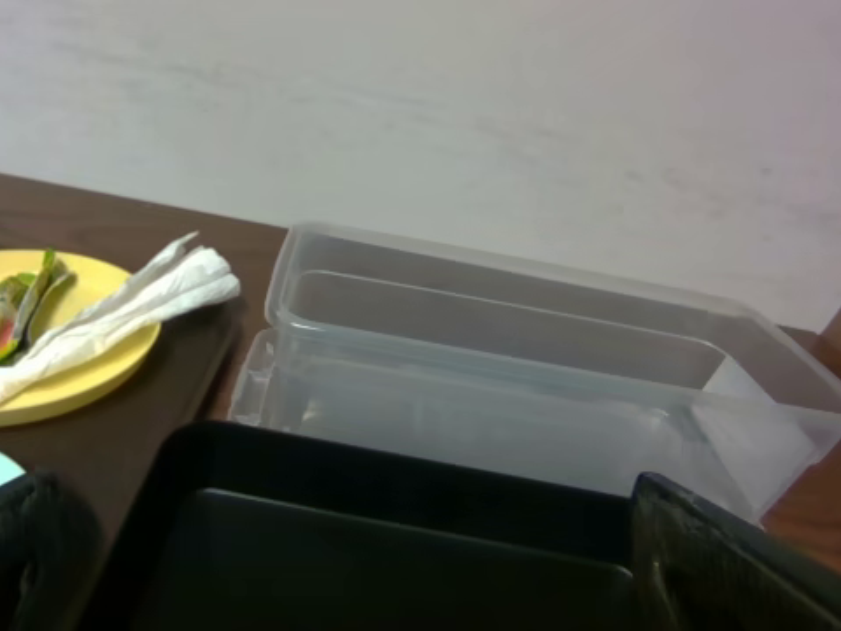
Input: What advance is still needed to bring the fingertips level with the white napkin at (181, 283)?
Output: 0.295 metres
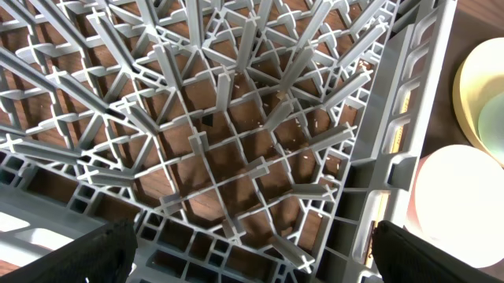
Input: What advance is still needed to bring the fingertips level with the yellow plate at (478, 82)?
Output: 0.260 metres
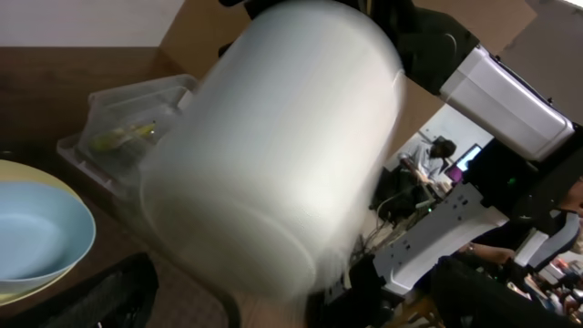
Input: What advance is still needed to bring the fingertips level with the yellow plate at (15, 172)?
Output: 0.242 metres
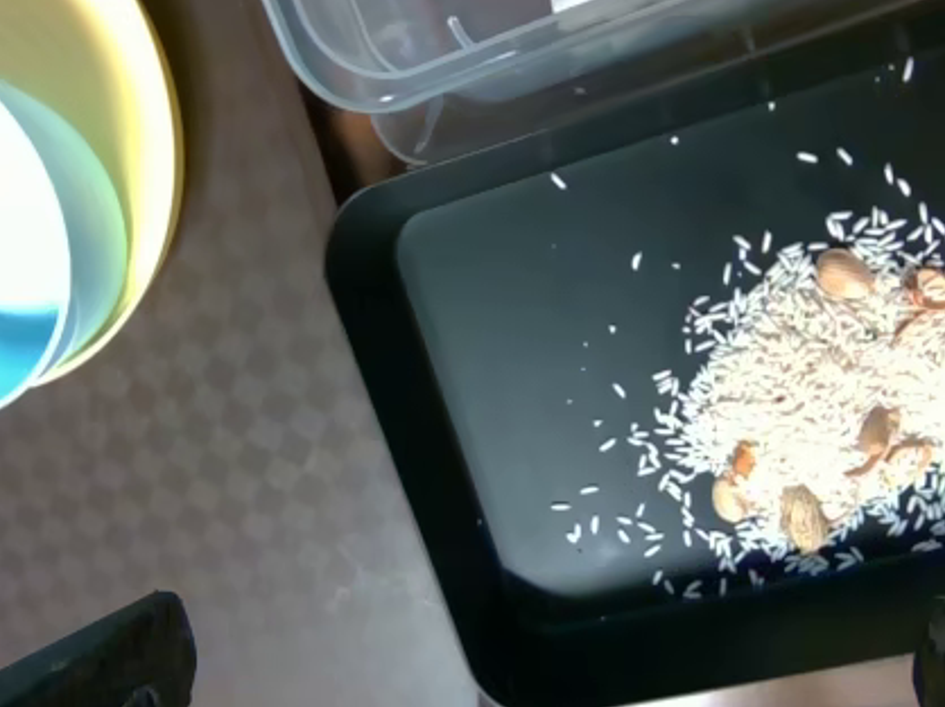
Input: What advance is still needed to bring the fingertips level with the yellow plate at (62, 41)?
Output: 0.199 metres
